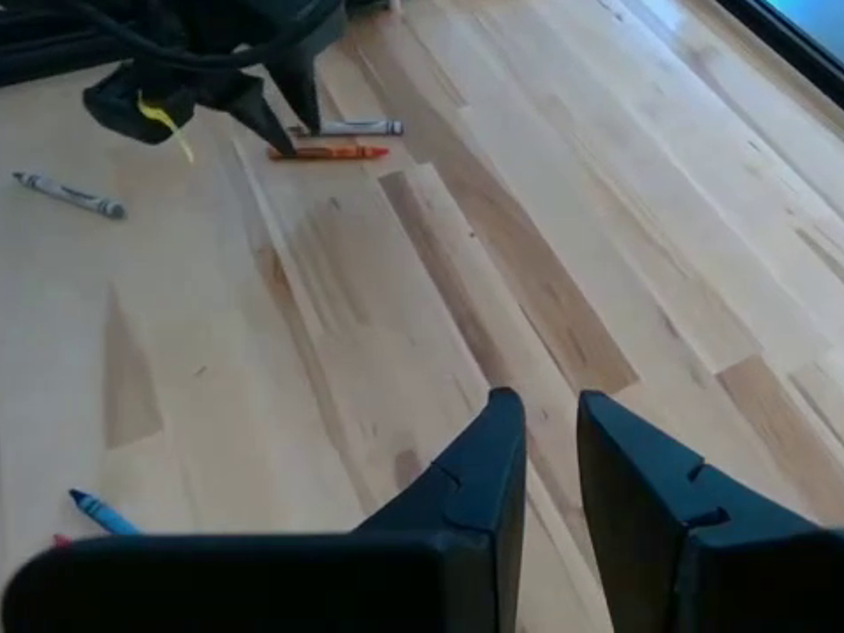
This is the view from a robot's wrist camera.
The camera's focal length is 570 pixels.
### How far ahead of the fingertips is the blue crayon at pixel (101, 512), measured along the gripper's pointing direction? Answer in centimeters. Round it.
About 15 centimeters, forward only.

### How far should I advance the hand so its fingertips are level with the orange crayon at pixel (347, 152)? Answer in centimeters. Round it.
That'd be 36 centimeters.

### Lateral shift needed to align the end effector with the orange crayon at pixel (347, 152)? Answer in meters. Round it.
About 0.13 meters to the left, I think.

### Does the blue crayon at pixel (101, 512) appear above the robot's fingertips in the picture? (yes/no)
No.

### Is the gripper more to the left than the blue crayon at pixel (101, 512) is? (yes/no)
No

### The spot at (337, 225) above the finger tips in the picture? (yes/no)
Yes.

